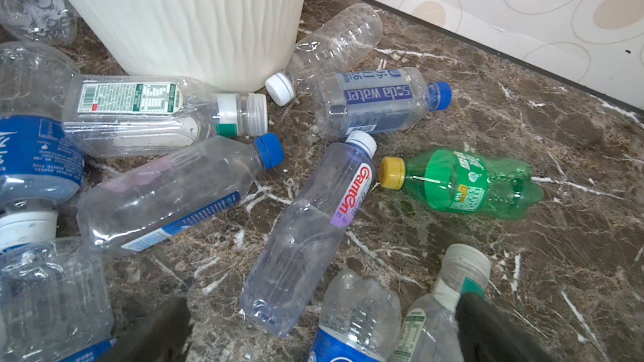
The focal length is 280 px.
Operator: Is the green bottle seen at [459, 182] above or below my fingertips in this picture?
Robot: above
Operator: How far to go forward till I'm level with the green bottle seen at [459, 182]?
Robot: 157 mm
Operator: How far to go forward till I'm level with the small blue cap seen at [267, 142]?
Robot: 173 mm
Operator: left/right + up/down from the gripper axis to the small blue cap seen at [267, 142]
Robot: 49 mm to the left and 22 mm down
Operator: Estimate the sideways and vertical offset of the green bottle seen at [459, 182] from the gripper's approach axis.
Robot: 131 mm to the right and 54 mm down
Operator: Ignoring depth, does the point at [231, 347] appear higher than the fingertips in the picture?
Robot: no
